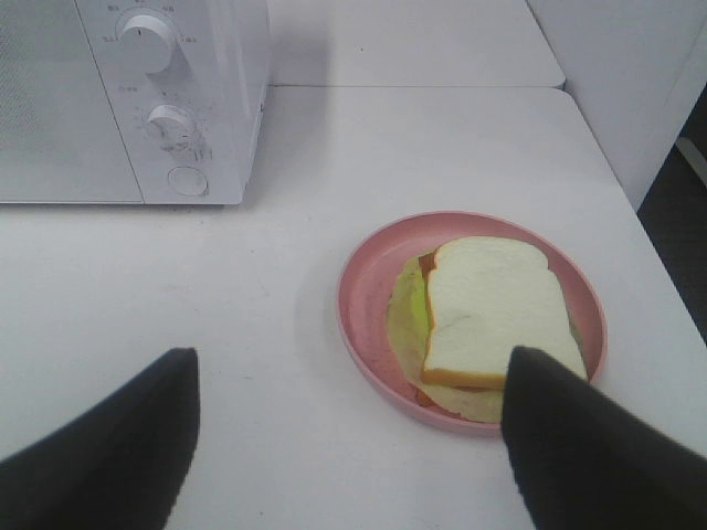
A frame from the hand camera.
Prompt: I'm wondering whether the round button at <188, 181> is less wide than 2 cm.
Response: No

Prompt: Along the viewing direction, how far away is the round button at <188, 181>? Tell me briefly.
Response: Roughly 50.9 cm from the viewpoint.

